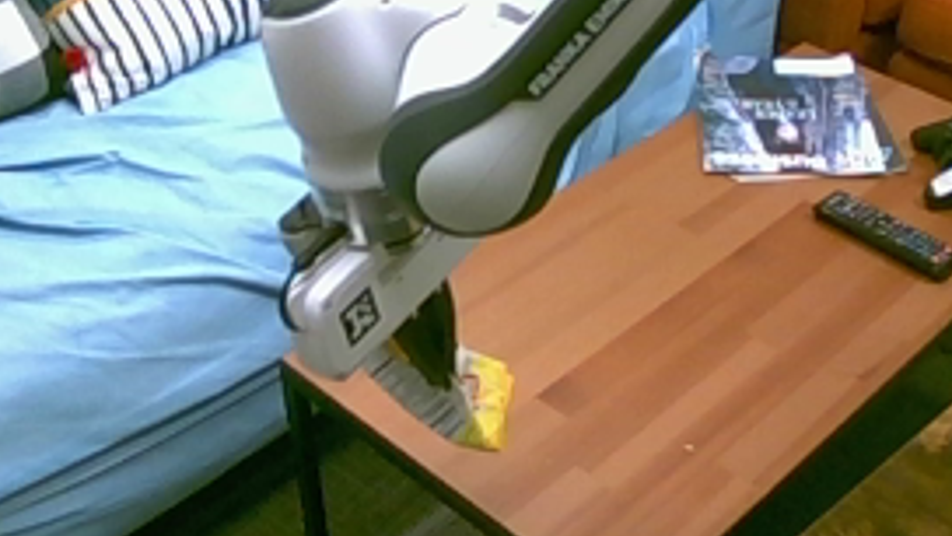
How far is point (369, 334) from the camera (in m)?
0.927
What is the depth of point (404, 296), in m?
0.948
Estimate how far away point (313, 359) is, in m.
0.908
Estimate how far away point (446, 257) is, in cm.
97.6
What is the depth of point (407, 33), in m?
0.831
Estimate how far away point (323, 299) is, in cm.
88.2
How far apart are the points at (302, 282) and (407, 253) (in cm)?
8.8
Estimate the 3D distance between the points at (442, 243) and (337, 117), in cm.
16.4
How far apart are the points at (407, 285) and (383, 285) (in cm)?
2.6
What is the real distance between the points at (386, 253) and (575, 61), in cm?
25.0
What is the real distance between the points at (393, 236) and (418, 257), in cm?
5.6
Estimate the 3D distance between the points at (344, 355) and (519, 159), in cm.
23.1
